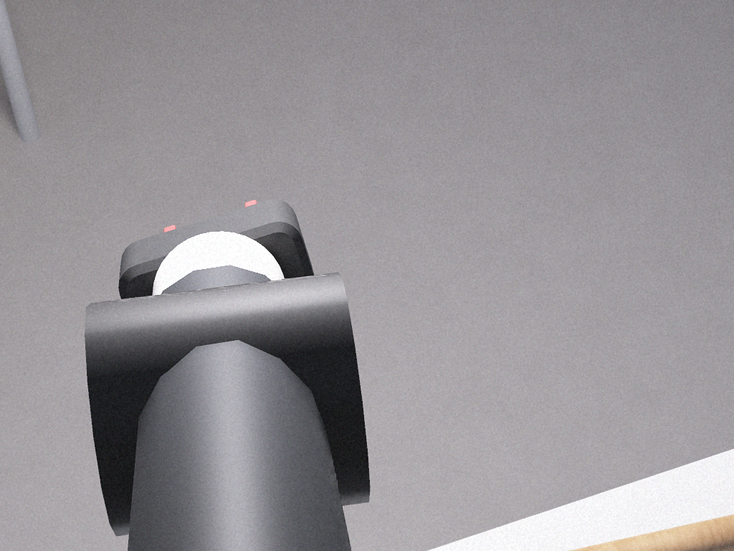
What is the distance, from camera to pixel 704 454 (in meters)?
2.057

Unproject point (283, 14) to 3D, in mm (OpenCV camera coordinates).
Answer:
(-126, -392, 2500)

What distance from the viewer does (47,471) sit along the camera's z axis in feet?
6.741

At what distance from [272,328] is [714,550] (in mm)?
558

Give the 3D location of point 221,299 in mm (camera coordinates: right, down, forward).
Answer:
(-57, 9, 646)

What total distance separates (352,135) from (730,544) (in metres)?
1.346

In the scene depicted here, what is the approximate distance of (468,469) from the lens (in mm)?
2049

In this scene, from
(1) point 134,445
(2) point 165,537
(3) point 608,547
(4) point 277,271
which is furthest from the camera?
(3) point 608,547

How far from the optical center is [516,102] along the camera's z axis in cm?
239.3

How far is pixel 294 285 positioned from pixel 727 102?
6.032 feet

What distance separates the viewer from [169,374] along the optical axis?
61.6cm

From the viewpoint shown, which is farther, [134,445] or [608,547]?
[608,547]

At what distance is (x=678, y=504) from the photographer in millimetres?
1136

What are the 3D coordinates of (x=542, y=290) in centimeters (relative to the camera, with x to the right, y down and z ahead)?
(23.3, 2.0, 220.2)

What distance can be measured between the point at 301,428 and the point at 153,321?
3.83 inches

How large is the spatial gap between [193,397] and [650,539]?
1.927ft

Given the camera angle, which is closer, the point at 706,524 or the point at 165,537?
the point at 165,537

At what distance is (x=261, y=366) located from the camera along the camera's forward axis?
608mm

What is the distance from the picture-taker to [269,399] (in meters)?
0.575

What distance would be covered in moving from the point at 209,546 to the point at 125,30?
6.877 ft

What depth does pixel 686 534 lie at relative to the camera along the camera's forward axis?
1095mm

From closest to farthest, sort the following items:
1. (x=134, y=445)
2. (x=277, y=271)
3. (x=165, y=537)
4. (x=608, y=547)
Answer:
(x=165, y=537) < (x=134, y=445) < (x=277, y=271) < (x=608, y=547)
